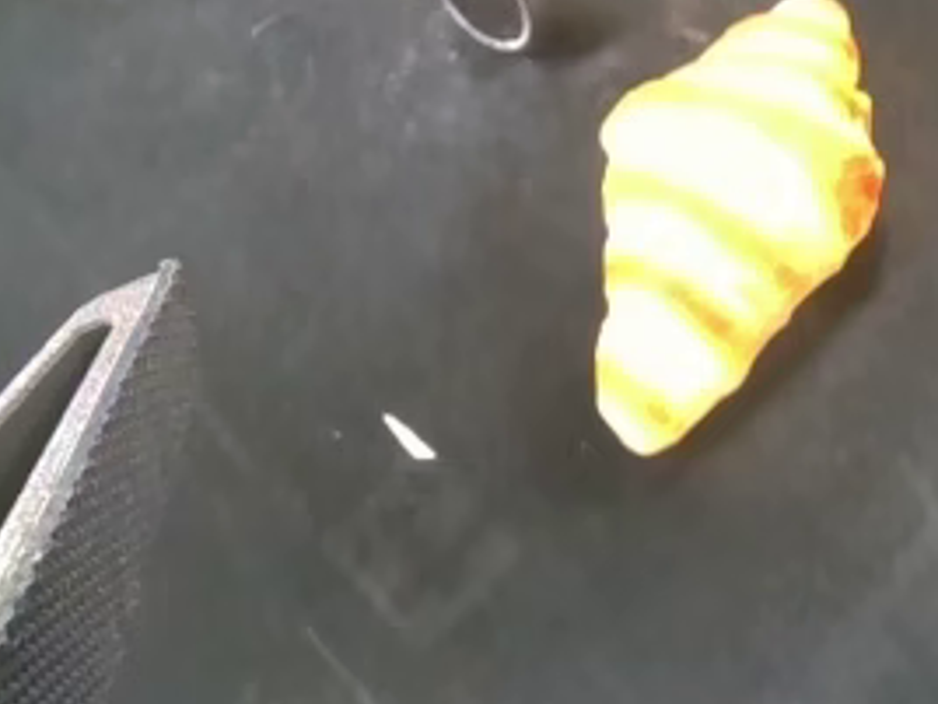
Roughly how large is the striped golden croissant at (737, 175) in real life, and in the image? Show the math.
True size ≈ 12.3 cm
Endpoints: (599, 338), (853, 40)
Size in the image = √((853 − 599)² + (338 − 40)²) = 392 px
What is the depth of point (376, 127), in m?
0.411
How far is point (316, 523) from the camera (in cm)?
36.3
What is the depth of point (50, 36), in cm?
46.5
